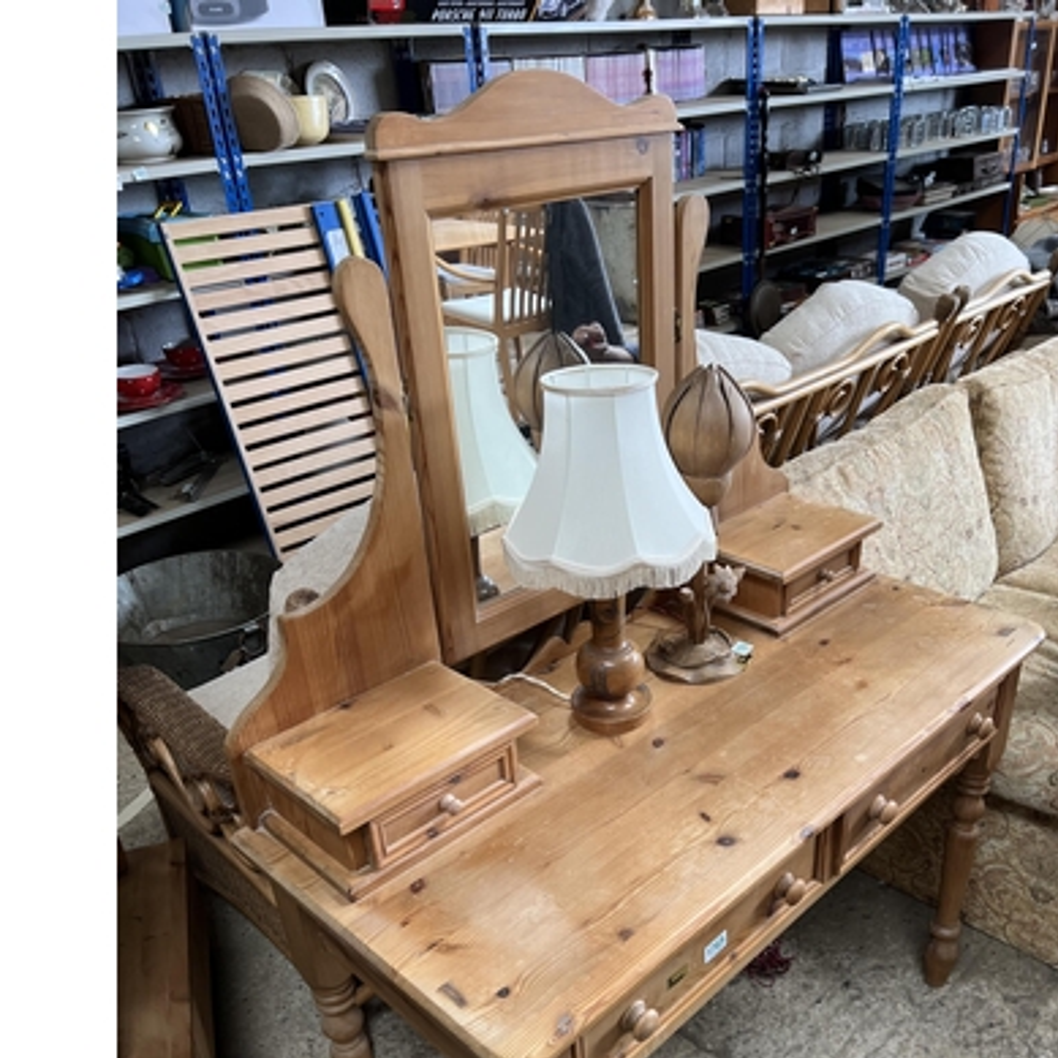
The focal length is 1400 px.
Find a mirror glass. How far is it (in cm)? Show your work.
Pixel: (518, 330)
Edges: (480, 607), (567, 199)
Size in pixels = sqrt((567 - 480)**2 + (607 - 199)**2) = 417 px
True size ~ 47.9 cm
Depth = focal length * true size / size in pixels = 1400 * 47.9 / 417 = 160.8 cm
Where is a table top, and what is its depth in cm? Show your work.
Pixel: (656, 820)
Edges: (390, 983), (999, 613)
Size in pixels = sqrt((999 - 390)**2 + (983 - 613)**2) = 713 px
True size ~ 76.6 cm
Depth = focal length * true size / size in pixels = 1400 * 76.6 / 713 = 150.4 cm
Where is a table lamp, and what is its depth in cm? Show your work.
Pixel: (607, 526)
Edges: (602, 365), (613, 735)
Size in pixels = sqrt((613 - 602)**2 + (735 - 365)**2) = 370 px
True size ~ 39.9 cm
Depth = focal length * true size / size in pixels = 1400 * 39.9 / 370 = 151.0 cm
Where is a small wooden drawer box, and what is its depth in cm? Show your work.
Pixel: (393, 773)
Edges: (265, 828), (534, 716)
Size in pixels = sqrt((534 - 265)**2 + (828 - 716)**2) = 291 px
True size ~ 30.6 cm
Depth = focal length * true size / size in pixels = 1400 * 30.6 / 291 = 147.2 cm
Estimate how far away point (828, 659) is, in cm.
178.7
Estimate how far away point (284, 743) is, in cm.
149.2
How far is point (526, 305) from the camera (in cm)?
160.9
